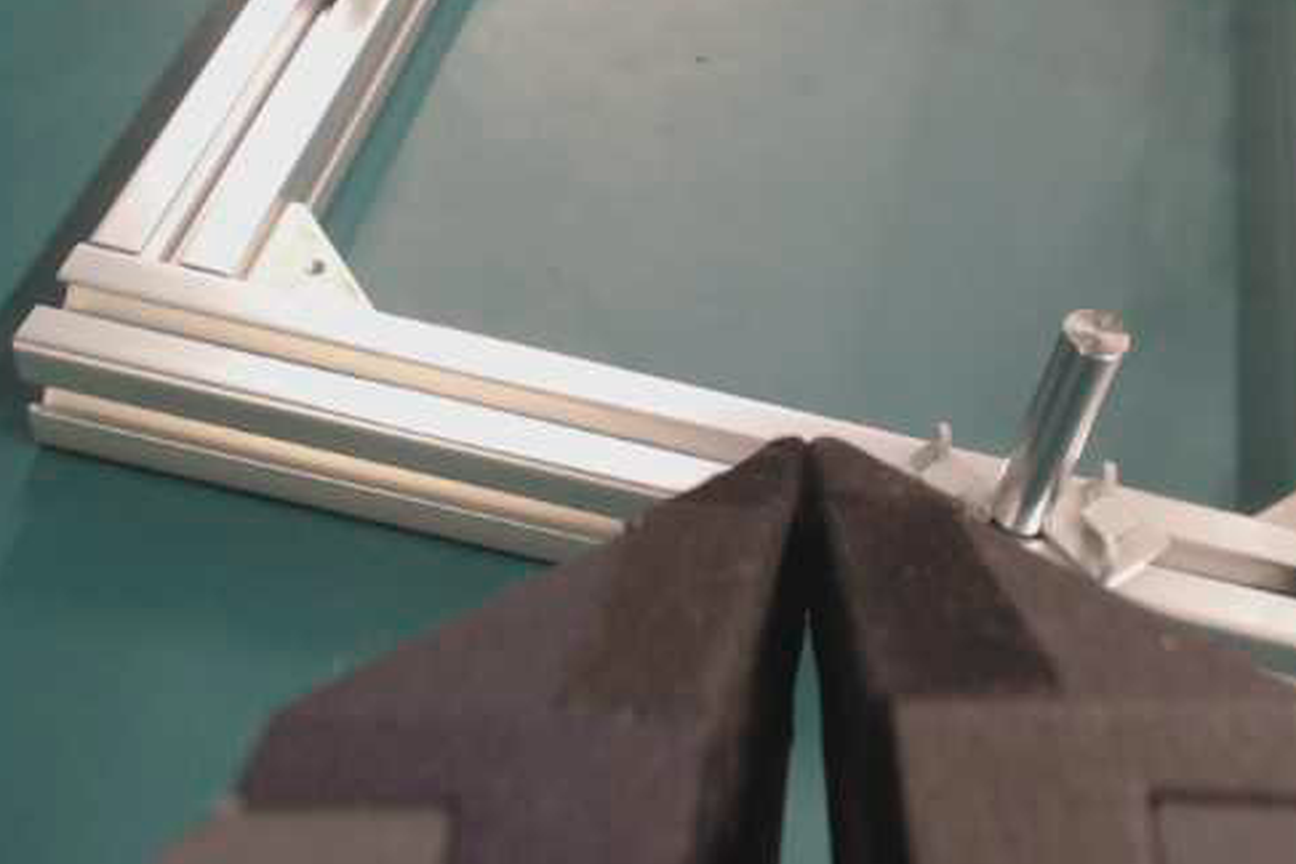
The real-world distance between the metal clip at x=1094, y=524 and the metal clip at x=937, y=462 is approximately three centimetres.
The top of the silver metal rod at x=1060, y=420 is eight centimetres above the table.
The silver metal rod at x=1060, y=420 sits thirty centimetres from the camera.
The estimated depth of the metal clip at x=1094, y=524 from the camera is thirty-three centimetres.
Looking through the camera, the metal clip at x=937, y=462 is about thirty-four centimetres away.
